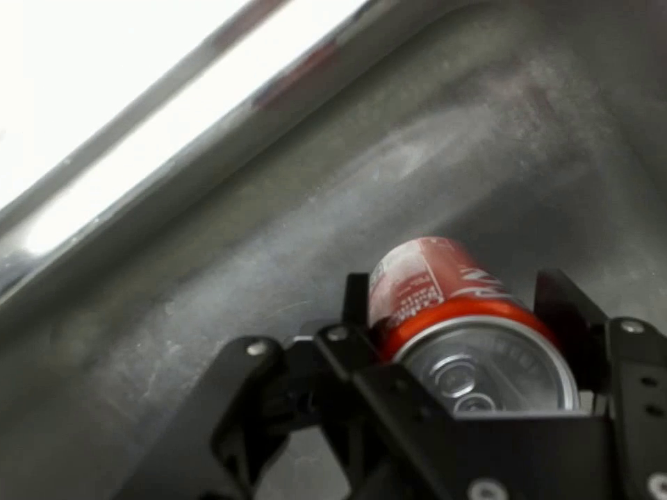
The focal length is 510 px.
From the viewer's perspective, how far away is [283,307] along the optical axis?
325mm

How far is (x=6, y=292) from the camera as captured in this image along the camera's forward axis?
7.84 inches

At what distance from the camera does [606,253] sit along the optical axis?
0.290 m

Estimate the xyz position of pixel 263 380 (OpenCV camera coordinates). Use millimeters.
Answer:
(-15, 29, 113)

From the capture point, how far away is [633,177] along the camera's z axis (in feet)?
0.882

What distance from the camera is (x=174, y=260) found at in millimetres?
318

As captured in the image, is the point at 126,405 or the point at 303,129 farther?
the point at 126,405

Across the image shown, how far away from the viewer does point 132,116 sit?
0.553ft

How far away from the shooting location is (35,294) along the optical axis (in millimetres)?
220

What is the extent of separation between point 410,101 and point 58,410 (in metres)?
0.299

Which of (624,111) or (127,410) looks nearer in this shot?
(624,111)

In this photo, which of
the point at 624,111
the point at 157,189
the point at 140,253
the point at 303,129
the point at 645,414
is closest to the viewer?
the point at 645,414

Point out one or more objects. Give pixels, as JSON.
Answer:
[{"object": "can", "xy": [429, 277]}]

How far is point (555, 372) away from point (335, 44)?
0.120 m

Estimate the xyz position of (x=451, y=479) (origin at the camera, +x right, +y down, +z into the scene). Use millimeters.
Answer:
(17, 32, 71)

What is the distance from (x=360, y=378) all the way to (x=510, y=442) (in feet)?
0.095

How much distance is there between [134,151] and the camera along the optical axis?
0.578 ft

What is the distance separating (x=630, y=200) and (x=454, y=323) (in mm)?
203
